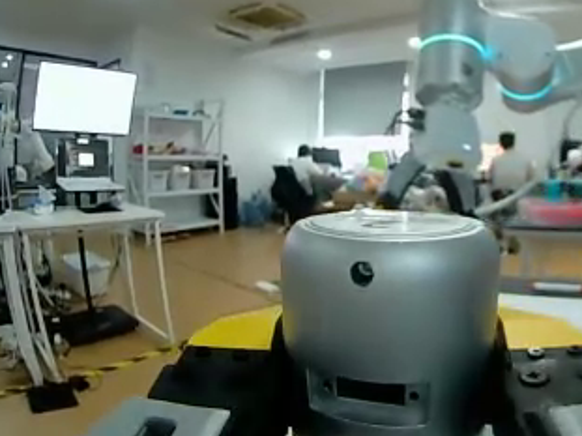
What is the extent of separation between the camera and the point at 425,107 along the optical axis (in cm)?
47.6

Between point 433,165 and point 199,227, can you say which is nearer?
point 433,165

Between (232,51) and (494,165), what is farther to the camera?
(232,51)

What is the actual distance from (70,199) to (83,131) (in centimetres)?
36.7

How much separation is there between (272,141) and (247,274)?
2809mm

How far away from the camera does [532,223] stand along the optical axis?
4.769ft

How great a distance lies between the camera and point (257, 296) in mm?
2964

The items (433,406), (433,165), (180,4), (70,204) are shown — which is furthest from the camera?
(180,4)

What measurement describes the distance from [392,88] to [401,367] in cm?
548.3

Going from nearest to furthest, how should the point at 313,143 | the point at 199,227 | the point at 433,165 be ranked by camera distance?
the point at 433,165
the point at 199,227
the point at 313,143

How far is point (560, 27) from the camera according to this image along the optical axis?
3.163m

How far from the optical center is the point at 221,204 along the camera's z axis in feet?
16.992

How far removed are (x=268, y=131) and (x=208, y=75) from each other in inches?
48.28

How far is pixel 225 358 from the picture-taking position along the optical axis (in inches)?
3.38

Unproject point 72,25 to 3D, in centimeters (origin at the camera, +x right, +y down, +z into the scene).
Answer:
(-302.3, -220.6, 416.0)

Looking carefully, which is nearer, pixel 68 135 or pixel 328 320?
pixel 328 320

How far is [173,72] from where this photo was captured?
4.748 metres

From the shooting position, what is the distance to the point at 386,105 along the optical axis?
5.169 metres

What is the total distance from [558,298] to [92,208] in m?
2.022

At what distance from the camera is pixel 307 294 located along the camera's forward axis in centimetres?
8.0

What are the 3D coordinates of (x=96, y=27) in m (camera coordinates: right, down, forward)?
(-2.672, -2.209, 4.265)

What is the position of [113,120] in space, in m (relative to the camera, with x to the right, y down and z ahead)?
(-1.044, -0.489, 2.072)

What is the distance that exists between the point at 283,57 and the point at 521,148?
3.461 metres
